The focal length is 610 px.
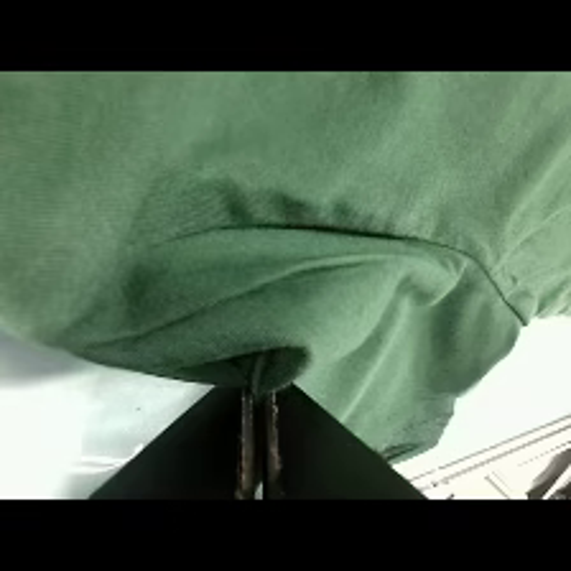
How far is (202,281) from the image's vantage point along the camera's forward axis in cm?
11.9

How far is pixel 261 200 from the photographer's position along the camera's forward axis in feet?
0.392

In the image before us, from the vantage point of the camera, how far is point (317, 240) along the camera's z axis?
132 mm

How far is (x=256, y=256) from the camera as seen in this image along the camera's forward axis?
12.4 cm

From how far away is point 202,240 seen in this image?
119 mm

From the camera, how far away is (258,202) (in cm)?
12.0
